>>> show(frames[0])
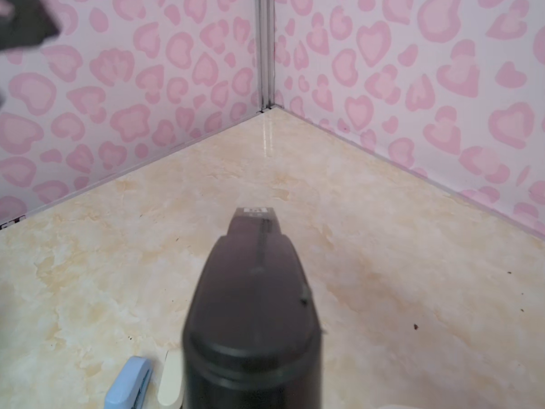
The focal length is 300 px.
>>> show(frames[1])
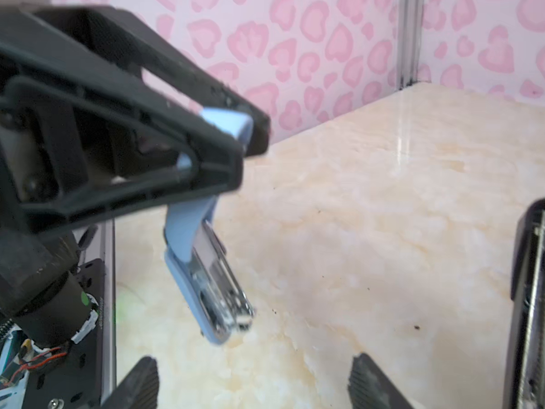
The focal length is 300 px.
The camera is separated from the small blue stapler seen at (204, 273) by 13.3 centimeters.
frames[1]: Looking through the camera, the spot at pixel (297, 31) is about 62.5 centimeters away.
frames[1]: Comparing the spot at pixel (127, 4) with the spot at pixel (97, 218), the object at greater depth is the spot at pixel (127, 4).
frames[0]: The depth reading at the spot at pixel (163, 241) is 48.7 centimeters.
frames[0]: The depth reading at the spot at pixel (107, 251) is 47.3 centimeters.
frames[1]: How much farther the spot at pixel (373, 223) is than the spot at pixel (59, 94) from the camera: 30.9 centimeters.
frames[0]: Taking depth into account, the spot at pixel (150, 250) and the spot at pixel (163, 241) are 2.4 centimeters apart.
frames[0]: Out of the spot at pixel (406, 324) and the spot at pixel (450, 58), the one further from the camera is the spot at pixel (450, 58).
